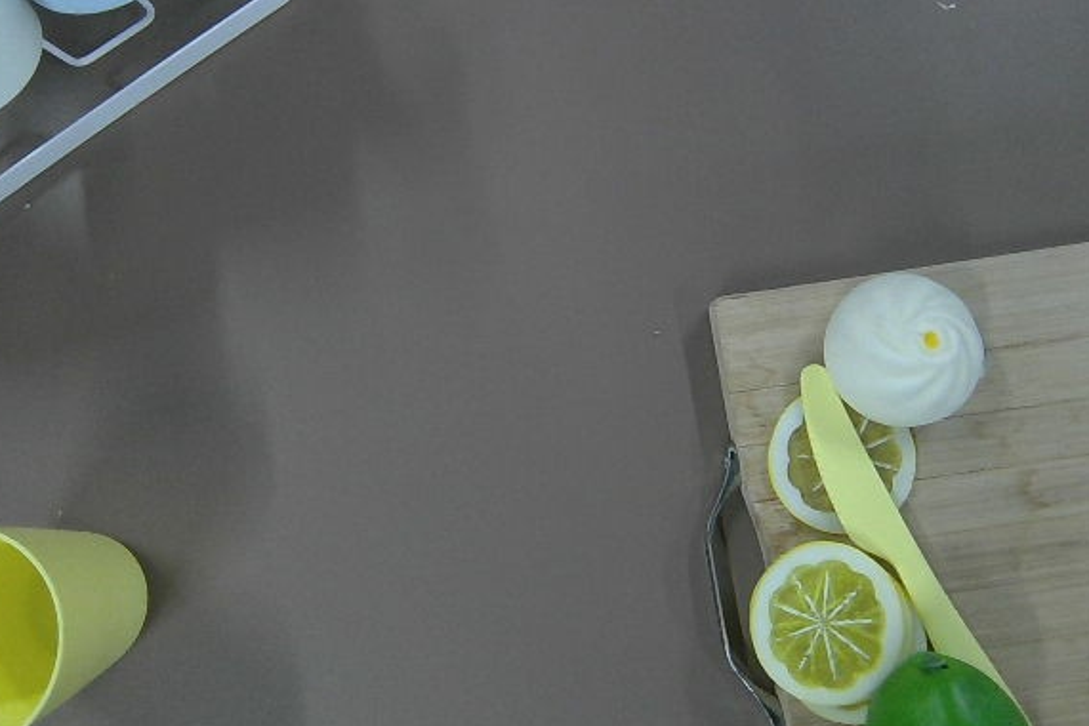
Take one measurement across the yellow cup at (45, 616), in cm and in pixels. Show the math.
Real size: about 6.5 cm
Edge pixels: (45, 530), (45, 715)
Size in the image = 715 - 530 = 185 px
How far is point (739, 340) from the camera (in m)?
0.365
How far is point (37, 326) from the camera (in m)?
0.391
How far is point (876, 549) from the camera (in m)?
0.340
